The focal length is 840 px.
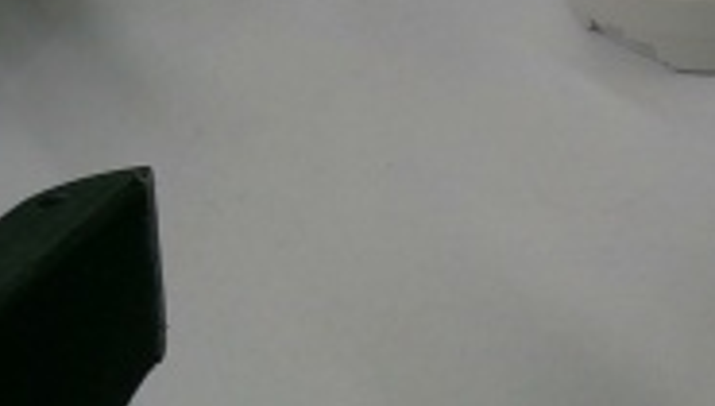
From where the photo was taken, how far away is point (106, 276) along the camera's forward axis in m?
0.09

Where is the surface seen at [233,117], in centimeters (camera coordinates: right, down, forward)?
(-4.0, -2.9, 28.7)

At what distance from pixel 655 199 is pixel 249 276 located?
11.5 centimetres

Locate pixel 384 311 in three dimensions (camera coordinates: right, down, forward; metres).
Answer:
(0.008, 0.028, 0.221)

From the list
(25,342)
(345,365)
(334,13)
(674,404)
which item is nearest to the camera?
(25,342)

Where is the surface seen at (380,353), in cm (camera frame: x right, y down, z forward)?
(0.7, 3.7, 21.6)

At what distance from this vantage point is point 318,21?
29.5 centimetres

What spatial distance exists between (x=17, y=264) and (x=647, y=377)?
144 millimetres

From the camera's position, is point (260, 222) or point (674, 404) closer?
point (674, 404)

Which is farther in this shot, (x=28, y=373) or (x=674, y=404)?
(x=674, y=404)

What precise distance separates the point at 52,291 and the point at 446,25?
0.679ft

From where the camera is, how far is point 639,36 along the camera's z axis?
21.4 cm

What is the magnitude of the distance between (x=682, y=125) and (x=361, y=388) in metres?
0.10

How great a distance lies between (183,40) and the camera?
0.32 meters

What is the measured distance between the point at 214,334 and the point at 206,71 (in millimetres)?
106

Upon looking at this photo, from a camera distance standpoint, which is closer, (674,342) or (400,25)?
(674,342)

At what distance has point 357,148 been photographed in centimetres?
25.5

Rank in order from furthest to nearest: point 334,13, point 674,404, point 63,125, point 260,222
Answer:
point 63,125, point 334,13, point 260,222, point 674,404

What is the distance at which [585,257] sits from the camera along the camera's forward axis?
0.668ft

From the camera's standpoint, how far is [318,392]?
0.22 meters

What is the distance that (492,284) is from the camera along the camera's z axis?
21.1cm

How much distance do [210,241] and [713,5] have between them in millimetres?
158

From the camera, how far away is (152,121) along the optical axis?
0.30 metres
